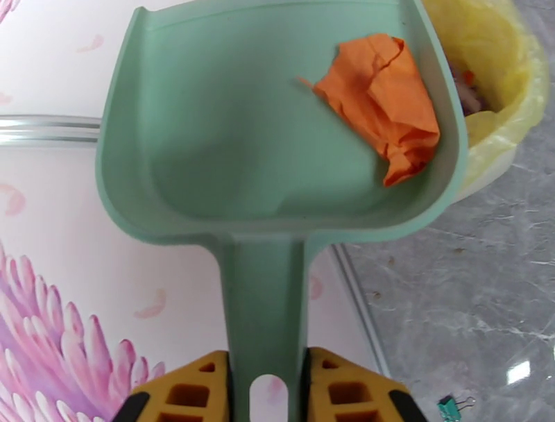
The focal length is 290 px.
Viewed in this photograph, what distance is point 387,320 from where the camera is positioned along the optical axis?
1.363 ft

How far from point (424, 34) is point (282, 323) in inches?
4.64

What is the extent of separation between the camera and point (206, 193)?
4.76 inches

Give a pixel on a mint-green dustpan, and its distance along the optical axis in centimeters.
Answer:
(263, 139), 11.6 centimeters

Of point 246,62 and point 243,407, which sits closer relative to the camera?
point 243,407

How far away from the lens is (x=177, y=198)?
4.84 inches

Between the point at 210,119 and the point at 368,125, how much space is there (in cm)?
6.6

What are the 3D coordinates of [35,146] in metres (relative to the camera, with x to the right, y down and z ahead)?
(-0.329, -0.100, 0.290)

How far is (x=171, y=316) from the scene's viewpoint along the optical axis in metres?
0.33

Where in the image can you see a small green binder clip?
(451,404)

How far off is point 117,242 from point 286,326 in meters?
0.32

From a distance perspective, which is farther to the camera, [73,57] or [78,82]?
[78,82]

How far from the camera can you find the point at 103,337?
0.26 metres

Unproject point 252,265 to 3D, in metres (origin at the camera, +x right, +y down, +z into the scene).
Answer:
(-0.005, 0.013, 0.077)

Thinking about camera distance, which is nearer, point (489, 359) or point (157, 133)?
point (157, 133)

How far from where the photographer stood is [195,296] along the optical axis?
36.5 cm

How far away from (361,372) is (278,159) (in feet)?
0.27

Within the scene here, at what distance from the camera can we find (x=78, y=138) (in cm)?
33.4

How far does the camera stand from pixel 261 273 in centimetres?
7.7
